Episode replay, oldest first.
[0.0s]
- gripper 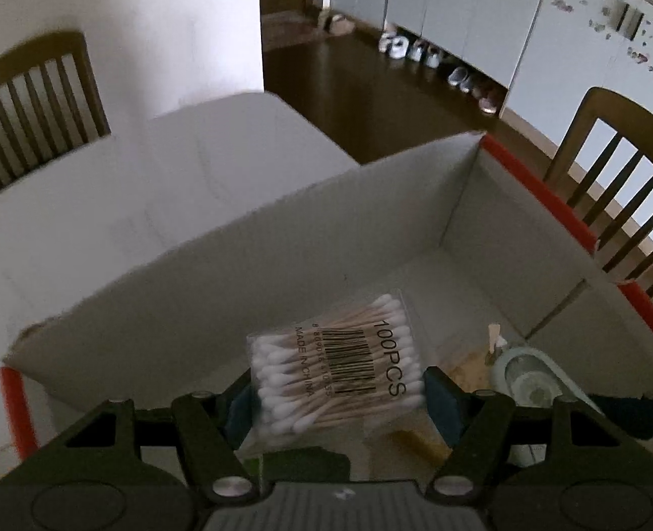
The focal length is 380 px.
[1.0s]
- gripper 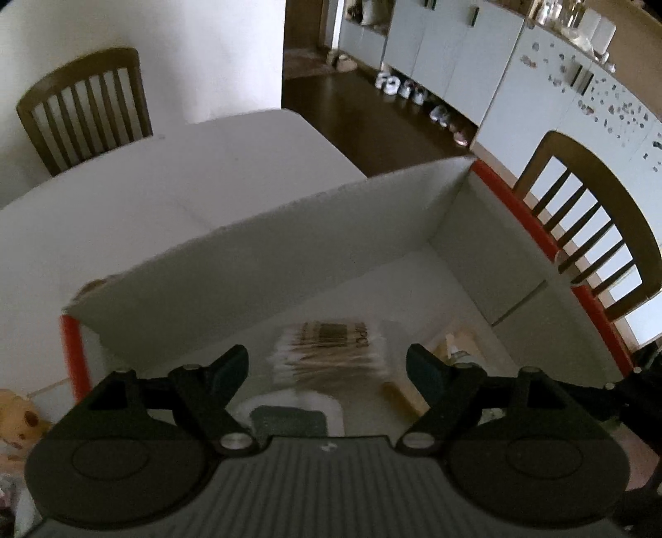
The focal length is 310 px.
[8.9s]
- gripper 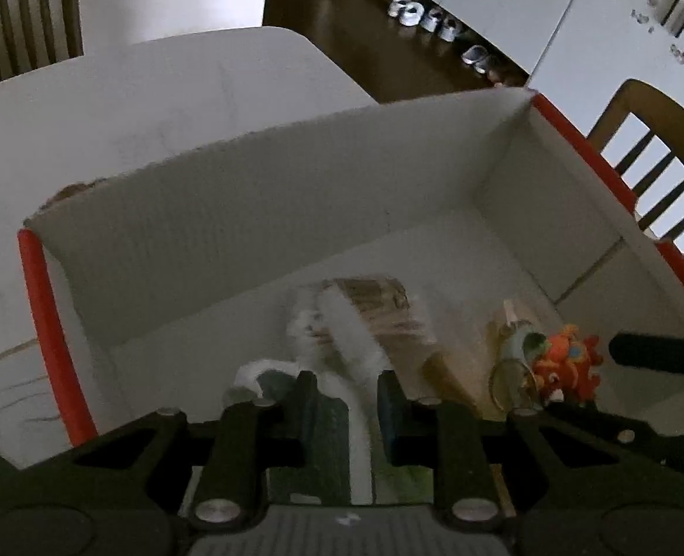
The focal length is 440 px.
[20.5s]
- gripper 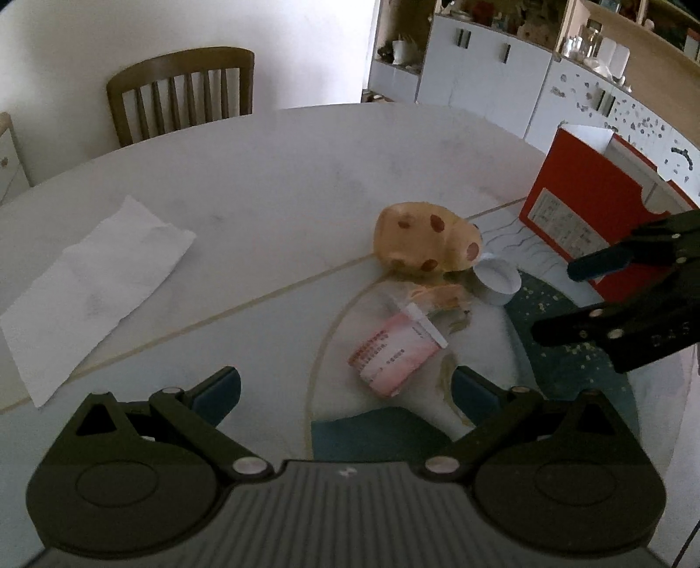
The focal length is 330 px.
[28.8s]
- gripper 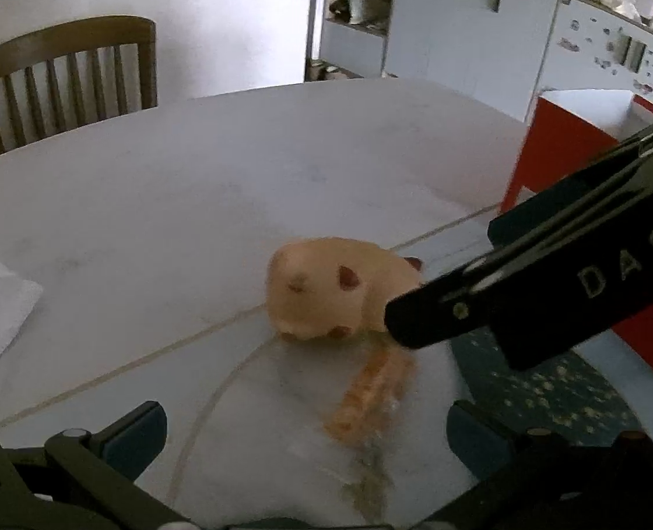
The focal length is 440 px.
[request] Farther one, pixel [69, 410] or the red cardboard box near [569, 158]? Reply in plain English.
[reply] Comparing pixel [69, 410] with the red cardboard box near [569, 158], the object at greater depth is the red cardboard box near [569, 158].
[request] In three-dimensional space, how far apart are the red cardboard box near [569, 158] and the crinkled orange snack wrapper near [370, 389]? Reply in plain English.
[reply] The distance from the red cardboard box near [569, 158] to the crinkled orange snack wrapper near [370, 389] is 0.188 meters.
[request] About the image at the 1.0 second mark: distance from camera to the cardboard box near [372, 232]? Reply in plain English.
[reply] The cardboard box near [372, 232] lies at roughly 0.215 meters from the camera.
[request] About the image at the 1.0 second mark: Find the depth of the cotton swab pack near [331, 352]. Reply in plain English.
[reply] The estimated depth of the cotton swab pack near [331, 352] from the camera is 0.189 meters.
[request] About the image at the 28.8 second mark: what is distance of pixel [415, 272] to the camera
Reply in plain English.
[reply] Seen from the camera, pixel [415, 272] lies at a depth of 0.210 meters.
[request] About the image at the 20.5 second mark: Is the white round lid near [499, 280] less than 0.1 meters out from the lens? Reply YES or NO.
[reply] NO
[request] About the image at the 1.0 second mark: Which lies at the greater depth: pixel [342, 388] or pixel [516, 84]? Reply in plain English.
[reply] When pixel [342, 388] and pixel [516, 84] are compared by camera distance, the farther is pixel [516, 84].
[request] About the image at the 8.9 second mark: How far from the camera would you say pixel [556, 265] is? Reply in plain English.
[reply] Pixel [556, 265] appears at a camera distance of 0.274 meters.
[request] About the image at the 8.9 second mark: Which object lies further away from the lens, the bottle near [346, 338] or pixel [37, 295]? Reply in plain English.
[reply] Of the pair the bottle near [346, 338] and pixel [37, 295], the one farther out is the bottle near [346, 338].
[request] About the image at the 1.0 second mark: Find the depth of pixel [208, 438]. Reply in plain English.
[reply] Seen from the camera, pixel [208, 438] lies at a depth of 0.059 meters.
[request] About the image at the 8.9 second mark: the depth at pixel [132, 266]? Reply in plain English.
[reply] The distance from the camera to pixel [132, 266] comes out to 0.172 meters.
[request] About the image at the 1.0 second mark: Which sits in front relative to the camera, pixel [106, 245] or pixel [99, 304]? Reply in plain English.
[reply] Between pixel [106, 245] and pixel [99, 304], the one more in the foreground is pixel [99, 304].
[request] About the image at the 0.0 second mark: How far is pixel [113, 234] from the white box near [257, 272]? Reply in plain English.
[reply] The segment joining pixel [113, 234] and the white box near [257, 272] has a length of 0.185 meters.
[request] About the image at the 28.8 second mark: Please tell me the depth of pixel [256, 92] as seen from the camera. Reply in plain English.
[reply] Looking through the camera, pixel [256, 92] is about 0.461 meters away.
